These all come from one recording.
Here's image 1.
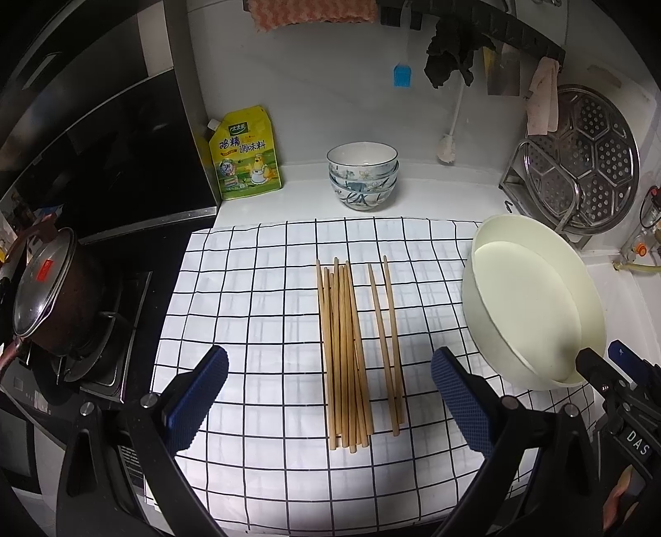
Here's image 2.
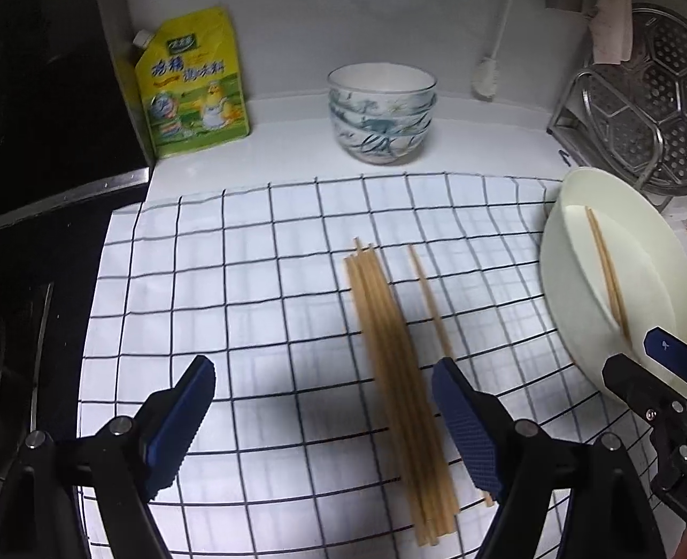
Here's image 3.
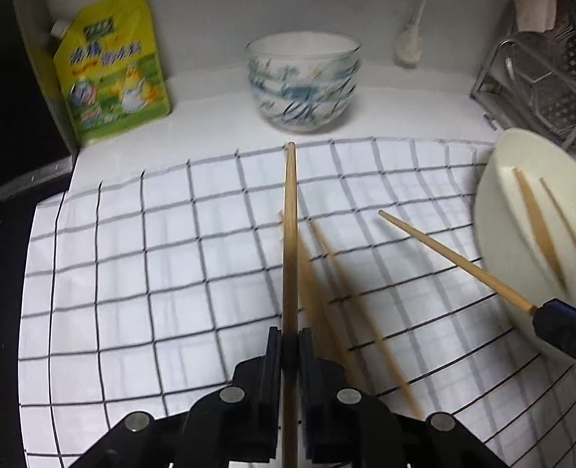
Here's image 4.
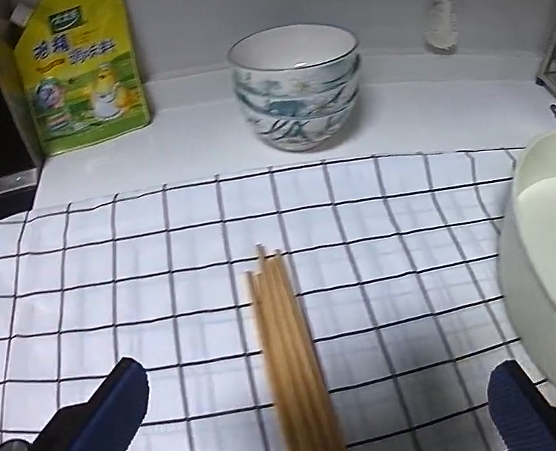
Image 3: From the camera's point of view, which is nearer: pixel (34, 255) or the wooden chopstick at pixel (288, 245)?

The wooden chopstick at pixel (288, 245) is nearer.

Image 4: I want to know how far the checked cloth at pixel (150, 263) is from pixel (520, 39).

About 541 millimetres.

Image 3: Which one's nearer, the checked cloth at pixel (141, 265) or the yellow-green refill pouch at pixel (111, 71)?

The checked cloth is nearer the lens.

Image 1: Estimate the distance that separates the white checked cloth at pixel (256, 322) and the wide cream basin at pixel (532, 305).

I'd say 408 millimetres.

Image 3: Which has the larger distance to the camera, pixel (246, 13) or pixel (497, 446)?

That's pixel (246, 13).

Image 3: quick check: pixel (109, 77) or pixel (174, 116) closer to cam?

Pixel (109, 77), it seems.

